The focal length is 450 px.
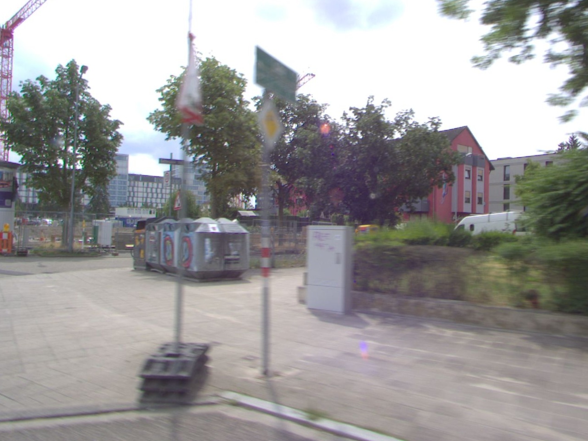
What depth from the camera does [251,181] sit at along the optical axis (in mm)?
17571

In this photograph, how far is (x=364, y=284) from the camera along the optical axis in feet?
26.6

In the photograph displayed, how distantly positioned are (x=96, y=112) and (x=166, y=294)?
17.8 meters

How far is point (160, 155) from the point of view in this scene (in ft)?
57.8

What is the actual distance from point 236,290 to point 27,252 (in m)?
16.2

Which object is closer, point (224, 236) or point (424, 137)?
point (224, 236)

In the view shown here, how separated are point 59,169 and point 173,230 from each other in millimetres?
13559

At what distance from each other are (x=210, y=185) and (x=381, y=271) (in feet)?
36.2

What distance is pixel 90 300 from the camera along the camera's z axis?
8.94 metres

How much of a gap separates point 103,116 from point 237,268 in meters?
15.8

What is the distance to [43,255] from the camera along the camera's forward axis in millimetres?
22313

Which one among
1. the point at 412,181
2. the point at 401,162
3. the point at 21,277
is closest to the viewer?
the point at 21,277

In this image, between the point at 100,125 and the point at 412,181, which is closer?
the point at 412,181

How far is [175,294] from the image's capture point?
380 inches

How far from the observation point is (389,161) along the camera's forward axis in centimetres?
2009

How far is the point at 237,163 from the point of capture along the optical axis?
668 inches

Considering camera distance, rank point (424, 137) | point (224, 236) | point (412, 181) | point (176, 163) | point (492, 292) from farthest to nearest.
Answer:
point (412, 181) > point (424, 137) > point (176, 163) > point (224, 236) > point (492, 292)

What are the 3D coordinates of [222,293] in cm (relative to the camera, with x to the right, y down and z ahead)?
(-148, 147, 977)

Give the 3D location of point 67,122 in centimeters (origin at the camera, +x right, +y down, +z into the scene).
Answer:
(-1195, -499, 2526)

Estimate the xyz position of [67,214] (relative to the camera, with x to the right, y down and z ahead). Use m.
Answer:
(-11.76, -0.32, 24.96)

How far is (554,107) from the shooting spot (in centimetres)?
551

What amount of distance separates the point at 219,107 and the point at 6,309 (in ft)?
33.0

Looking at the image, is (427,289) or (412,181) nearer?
(427,289)
